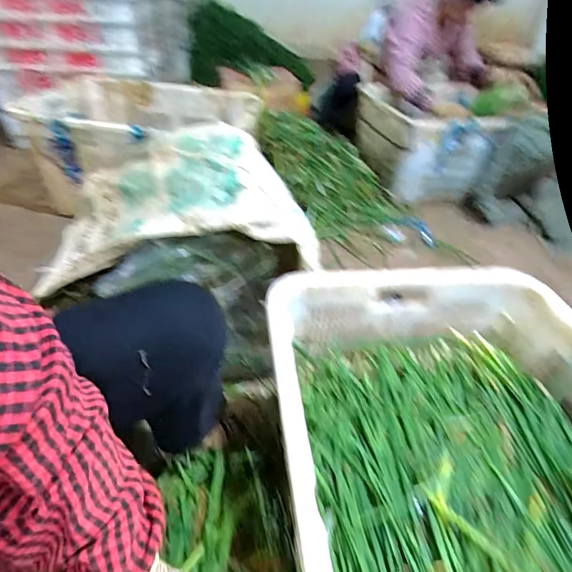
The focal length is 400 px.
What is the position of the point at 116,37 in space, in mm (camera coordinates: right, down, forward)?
(-501, -735, 1171)

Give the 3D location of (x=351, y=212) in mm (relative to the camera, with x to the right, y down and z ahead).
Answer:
(227, -253, 1368)

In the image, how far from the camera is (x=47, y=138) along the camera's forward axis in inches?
41.04

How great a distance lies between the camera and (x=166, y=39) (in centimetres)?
129.2

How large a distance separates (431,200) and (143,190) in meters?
1.18

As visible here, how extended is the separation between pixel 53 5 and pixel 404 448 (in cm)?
138.1

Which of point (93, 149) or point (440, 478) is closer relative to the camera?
point (440, 478)

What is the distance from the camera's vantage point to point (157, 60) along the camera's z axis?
139.1 cm

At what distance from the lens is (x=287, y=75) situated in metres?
1.58

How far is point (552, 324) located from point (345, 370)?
34.7cm

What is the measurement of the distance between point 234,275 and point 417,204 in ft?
3.49

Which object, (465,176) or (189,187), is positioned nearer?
(189,187)

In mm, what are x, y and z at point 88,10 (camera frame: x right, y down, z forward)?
(-535, -748, 1077)

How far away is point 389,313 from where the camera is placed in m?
0.69

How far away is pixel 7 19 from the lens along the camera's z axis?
1.14 metres

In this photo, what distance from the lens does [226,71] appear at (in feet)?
5.06

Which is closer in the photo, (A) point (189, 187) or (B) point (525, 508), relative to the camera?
(B) point (525, 508)

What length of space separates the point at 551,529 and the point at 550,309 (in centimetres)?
31.9

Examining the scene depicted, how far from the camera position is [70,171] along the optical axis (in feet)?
3.68

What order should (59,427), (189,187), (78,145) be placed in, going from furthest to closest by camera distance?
1. (78,145)
2. (189,187)
3. (59,427)

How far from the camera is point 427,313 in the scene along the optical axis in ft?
2.25

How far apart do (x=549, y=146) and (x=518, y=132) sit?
0.13m

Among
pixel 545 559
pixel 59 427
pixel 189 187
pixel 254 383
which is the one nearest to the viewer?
pixel 59 427
